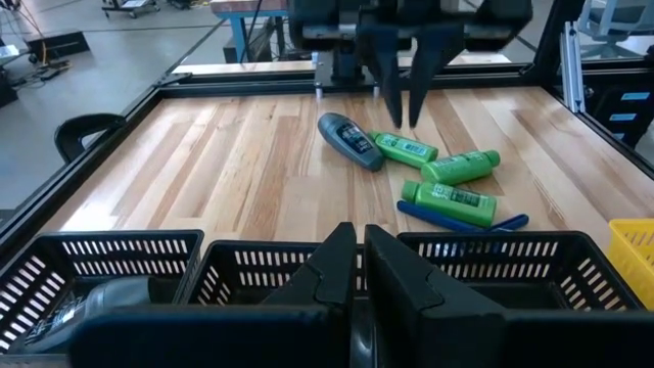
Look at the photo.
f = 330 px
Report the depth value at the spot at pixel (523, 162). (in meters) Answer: 0.451 m.
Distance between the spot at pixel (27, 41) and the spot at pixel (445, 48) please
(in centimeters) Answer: 482.6 cm.
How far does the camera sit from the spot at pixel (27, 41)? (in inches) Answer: 137.1 in.
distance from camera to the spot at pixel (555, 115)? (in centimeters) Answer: 55.1 cm.
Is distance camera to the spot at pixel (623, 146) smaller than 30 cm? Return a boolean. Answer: False
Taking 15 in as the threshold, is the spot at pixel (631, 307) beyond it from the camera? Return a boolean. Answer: False
